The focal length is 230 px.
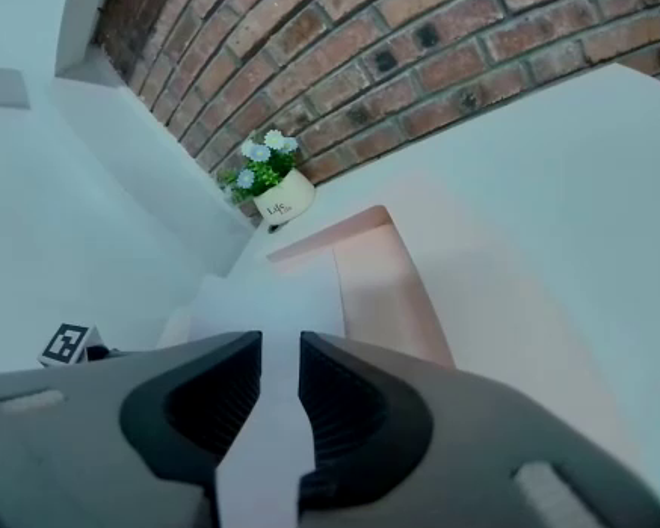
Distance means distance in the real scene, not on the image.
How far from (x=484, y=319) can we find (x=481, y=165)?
0.773ft

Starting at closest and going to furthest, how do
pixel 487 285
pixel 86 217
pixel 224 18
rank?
1. pixel 487 285
2. pixel 224 18
3. pixel 86 217

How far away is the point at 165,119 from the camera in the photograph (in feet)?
1.339

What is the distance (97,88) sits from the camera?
0.275 meters

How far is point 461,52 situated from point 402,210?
298 mm

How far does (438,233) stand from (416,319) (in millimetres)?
74

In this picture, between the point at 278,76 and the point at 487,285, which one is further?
the point at 278,76

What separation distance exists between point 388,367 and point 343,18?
0.423 metres

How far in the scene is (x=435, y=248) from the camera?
0.495 feet

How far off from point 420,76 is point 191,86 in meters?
0.456

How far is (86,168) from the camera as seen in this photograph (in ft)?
1.020

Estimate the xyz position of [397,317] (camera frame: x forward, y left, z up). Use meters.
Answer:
(0.201, -0.059, -0.046)

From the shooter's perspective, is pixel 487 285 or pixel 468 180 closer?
pixel 487 285

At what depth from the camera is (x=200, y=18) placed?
8.86 inches

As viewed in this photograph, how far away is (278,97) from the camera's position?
344mm

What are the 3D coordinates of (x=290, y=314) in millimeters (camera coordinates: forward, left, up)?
(275, 46, -62)

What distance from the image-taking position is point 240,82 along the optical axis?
0.326m

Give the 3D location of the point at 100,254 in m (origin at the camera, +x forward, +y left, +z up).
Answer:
(0.387, 0.547, -0.001)

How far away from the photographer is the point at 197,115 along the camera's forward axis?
0.392 metres

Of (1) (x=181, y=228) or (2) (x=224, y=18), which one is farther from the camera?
(1) (x=181, y=228)

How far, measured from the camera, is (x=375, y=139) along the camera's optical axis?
38.1 centimetres

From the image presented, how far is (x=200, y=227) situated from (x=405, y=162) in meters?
0.499

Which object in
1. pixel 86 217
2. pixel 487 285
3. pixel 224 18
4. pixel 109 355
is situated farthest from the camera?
pixel 86 217
